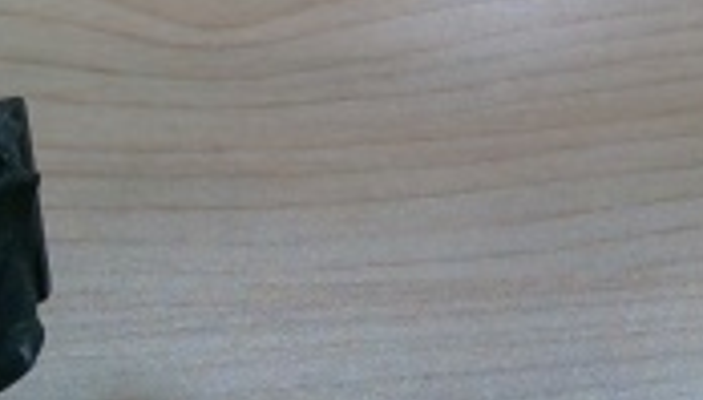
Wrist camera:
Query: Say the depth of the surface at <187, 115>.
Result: 138 millimeters.
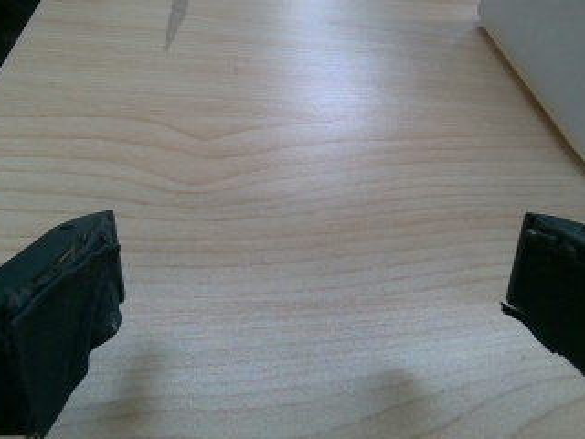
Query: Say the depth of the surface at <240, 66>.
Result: 197 millimeters.
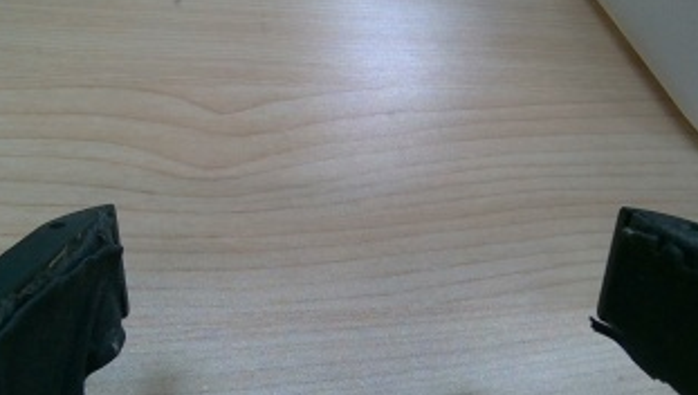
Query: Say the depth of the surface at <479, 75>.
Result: 195 millimeters.
